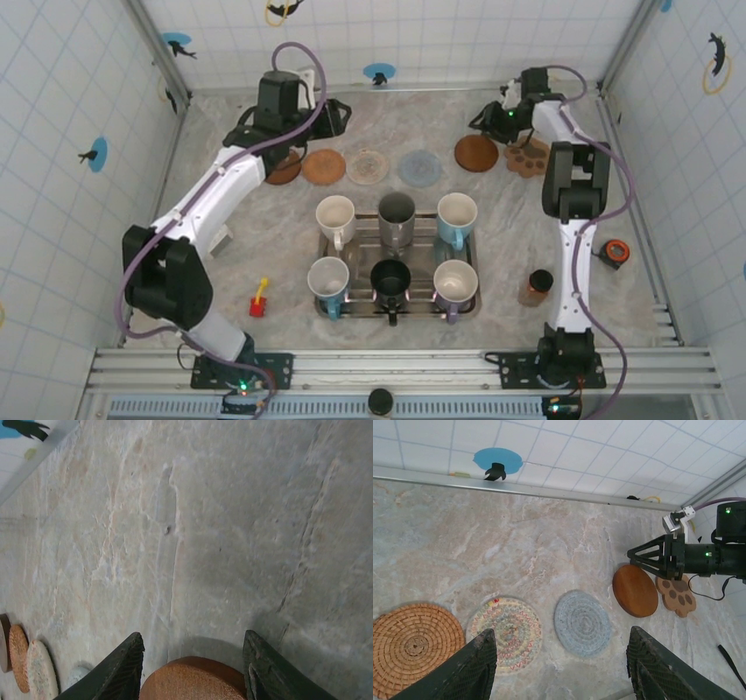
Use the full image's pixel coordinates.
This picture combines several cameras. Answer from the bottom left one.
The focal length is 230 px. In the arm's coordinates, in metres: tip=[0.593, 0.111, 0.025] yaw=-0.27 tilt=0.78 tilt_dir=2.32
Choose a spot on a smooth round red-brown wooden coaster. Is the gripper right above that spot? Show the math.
Smooth round red-brown wooden coaster: pixel (192, 679)
Where the gripper would land: (216, 631)
Offset right in the picture ≈ -0.006 m
Offset up in the picture ≈ -0.020 m
Picture right, in the arm's axes = (cos(yaw), sin(yaw)) = (cos(-0.27), sin(-0.27)) = (0.964, -0.267)
Picture up, in the arm's axes = (-sin(yaw), cos(yaw)) = (0.267, 0.964)
Move = offset right × picture right + offset up × picture up = -0.006 × (0.964, -0.267) + (-0.020) × (0.267, 0.964) = (-0.011, -0.018) m
Goal = tip + move = (0.593, 0.111) + (-0.011, -0.018) = (0.582, 0.093) m
Length of the move = √((-0.011)² + (-0.018)²) = 0.021 m
Lined up (within 0.02 m)? 0.021 ≥ 0.02, so no
